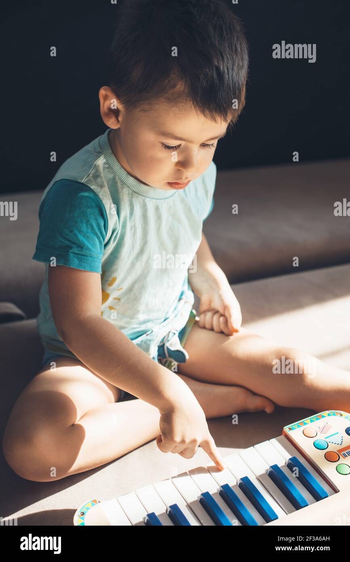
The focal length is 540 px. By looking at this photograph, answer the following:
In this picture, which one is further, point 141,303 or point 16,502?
point 141,303

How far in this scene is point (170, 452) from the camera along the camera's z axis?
2.48 ft

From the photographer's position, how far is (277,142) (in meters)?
1.88

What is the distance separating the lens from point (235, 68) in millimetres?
710

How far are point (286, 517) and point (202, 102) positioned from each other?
0.53m

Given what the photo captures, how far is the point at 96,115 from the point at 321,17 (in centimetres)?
81

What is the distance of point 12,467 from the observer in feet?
2.47

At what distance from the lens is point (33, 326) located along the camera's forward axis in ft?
3.39

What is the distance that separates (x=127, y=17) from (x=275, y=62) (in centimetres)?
116

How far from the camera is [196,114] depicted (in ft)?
2.23

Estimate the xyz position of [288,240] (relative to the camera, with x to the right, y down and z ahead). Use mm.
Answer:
(288, -103, 1366)

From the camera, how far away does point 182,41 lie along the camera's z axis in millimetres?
668

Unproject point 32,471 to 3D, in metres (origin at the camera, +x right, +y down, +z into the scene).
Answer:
(-0.20, 0.26, 0.74)

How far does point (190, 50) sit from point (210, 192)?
0.37 m

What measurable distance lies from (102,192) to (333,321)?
553 mm

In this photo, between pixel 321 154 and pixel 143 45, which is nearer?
pixel 143 45

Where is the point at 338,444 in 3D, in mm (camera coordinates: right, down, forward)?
(233, 233, 769)

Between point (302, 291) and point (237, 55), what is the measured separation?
588 millimetres

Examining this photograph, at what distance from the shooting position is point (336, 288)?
1184mm

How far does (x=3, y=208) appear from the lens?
4.75 feet
